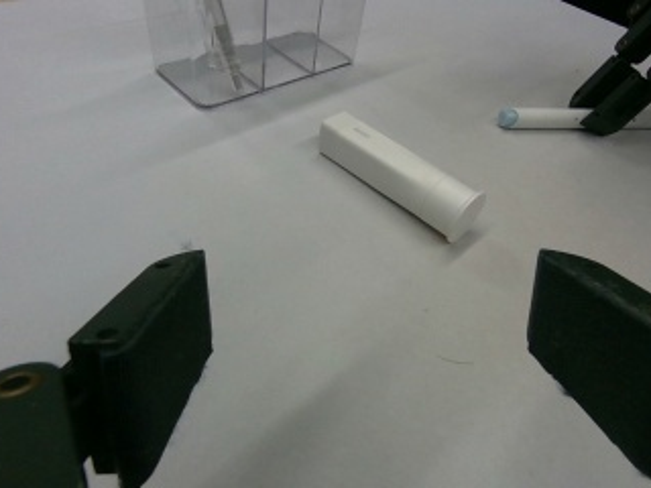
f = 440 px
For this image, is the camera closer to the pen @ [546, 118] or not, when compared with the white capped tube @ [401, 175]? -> No
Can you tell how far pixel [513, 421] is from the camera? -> 15.3 centimeters
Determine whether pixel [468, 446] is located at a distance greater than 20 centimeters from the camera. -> No
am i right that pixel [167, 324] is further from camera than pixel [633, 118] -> No
